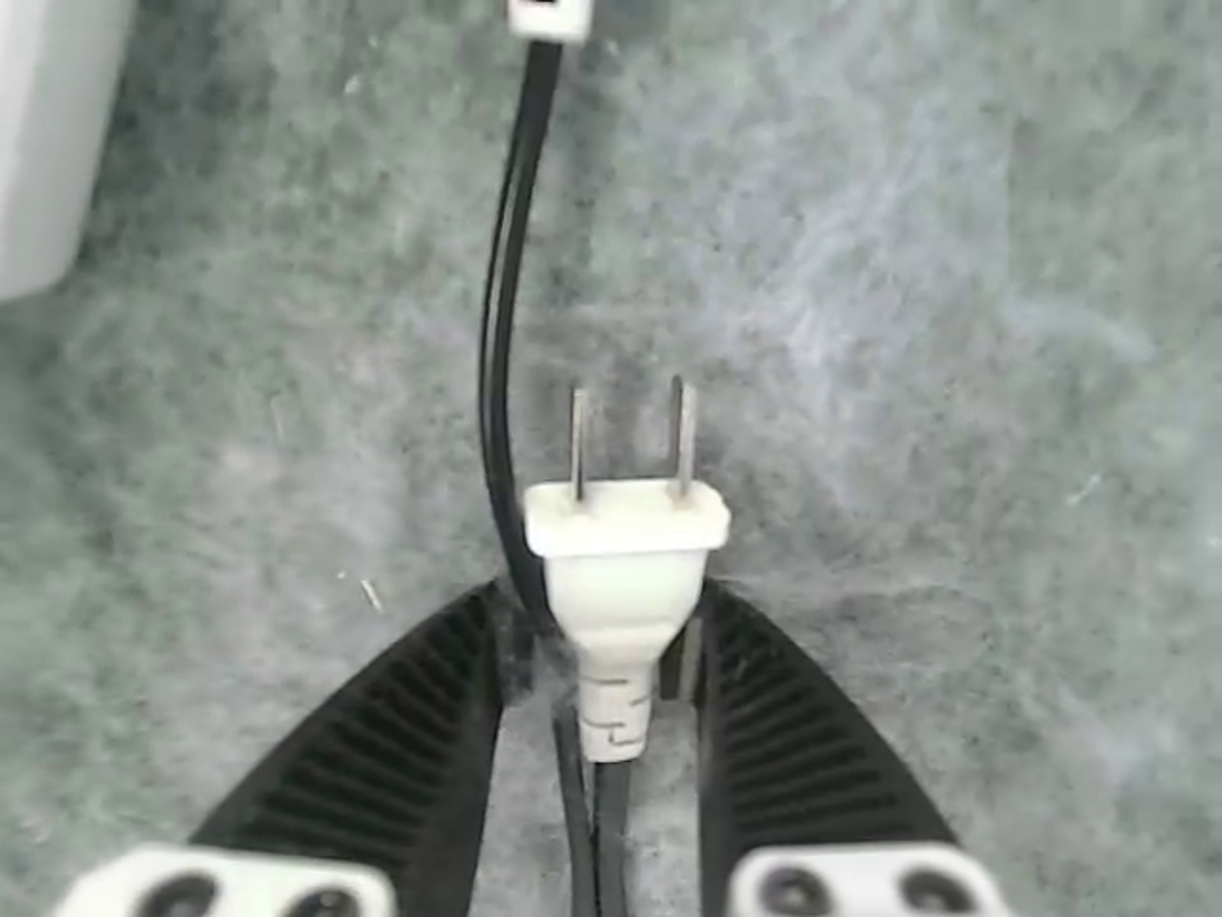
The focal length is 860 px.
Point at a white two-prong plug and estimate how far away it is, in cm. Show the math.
Pixel: (625, 545)
Endpoints: (546, 589), (722, 544)
Size in pixels = sqrt((722 - 546)**2 + (589 - 544)**2) = 182 px
Physical size ~ 2.1 cm
Distance = focal length * physical size / size in pixels = 860 * 2.1 / 182 = 9.9 cm
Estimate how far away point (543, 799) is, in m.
0.130
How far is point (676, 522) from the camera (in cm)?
9.9
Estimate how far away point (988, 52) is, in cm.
9.7
